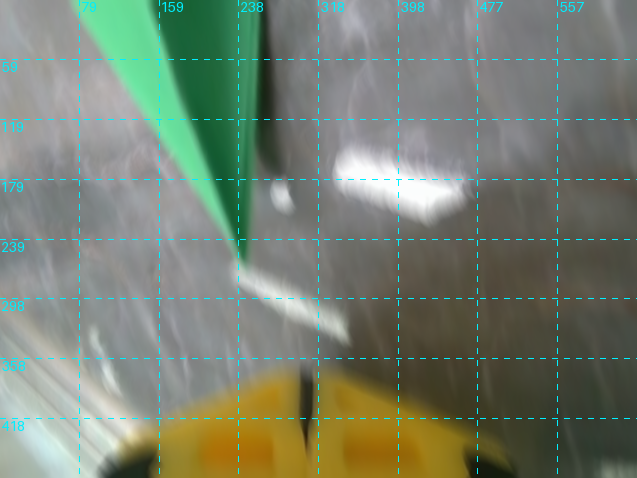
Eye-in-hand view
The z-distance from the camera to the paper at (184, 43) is 7 centimeters.
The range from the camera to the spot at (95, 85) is 11 centimeters.
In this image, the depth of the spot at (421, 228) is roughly 7 centimeters.
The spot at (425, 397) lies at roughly 9 centimeters from the camera.
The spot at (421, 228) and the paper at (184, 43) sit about 5 centimeters from each other.
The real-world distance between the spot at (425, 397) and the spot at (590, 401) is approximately 3 centimeters.
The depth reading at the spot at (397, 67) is 7 centimeters.
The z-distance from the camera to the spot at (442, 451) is 6 centimeters.
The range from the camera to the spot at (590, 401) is 7 centimeters.
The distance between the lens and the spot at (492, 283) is 7 centimeters.
